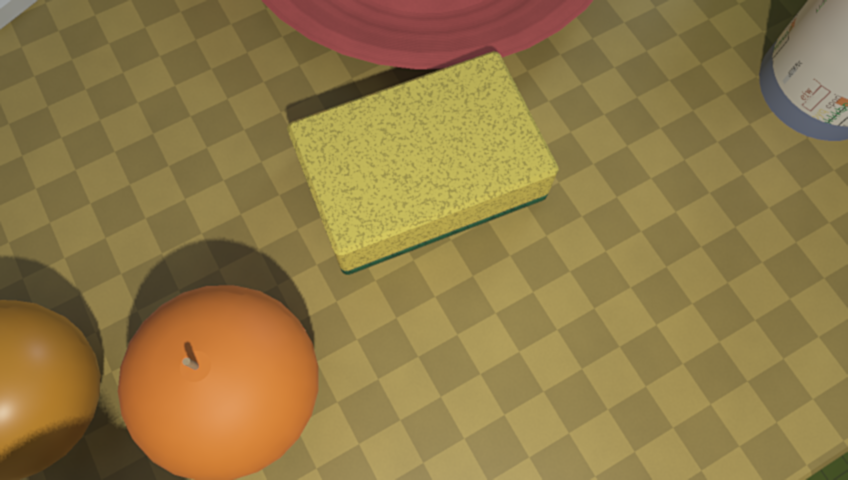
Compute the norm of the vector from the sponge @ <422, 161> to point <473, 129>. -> Around 28 mm.
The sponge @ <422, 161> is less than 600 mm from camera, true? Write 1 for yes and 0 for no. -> 1
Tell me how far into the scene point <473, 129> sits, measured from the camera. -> Around 316 mm.
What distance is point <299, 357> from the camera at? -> Around 263 mm.
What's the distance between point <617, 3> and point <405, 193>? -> Around 171 mm.
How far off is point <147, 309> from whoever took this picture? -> Around 321 mm.
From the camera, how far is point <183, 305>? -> Around 259 mm.
